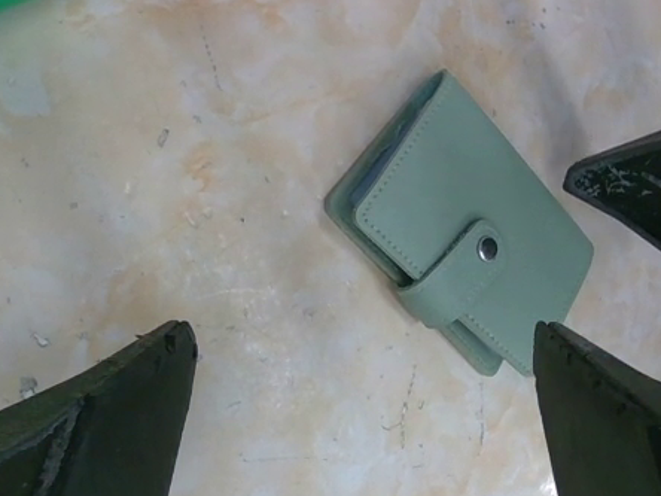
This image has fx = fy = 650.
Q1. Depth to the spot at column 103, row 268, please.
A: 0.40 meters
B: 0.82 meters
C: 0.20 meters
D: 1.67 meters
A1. C

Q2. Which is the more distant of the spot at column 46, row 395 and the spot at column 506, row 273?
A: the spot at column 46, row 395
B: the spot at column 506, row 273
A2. B

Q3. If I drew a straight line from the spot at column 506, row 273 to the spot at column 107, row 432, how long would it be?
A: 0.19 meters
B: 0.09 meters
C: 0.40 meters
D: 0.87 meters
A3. A

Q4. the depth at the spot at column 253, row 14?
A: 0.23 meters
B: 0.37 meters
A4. A

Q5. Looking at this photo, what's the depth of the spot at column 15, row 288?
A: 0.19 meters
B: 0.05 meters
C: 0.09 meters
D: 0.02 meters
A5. A

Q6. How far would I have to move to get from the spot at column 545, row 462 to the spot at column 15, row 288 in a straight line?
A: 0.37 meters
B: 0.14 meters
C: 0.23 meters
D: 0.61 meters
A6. C

